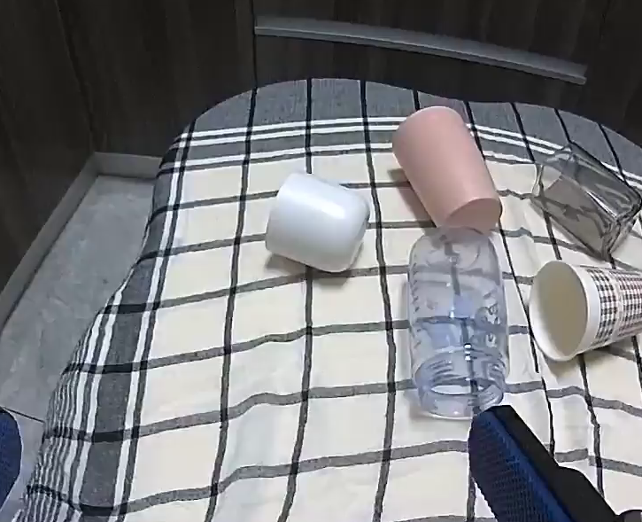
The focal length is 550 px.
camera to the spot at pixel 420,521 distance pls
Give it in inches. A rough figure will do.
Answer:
approx. 12 inches
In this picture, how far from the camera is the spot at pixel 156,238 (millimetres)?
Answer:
approx. 438 millimetres
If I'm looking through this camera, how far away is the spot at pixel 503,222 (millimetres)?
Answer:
approx. 478 millimetres
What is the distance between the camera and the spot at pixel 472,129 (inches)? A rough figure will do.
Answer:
approx. 22 inches
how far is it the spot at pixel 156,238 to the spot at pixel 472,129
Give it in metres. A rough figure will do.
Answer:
approx. 0.35 metres
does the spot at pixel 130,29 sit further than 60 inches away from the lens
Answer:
no
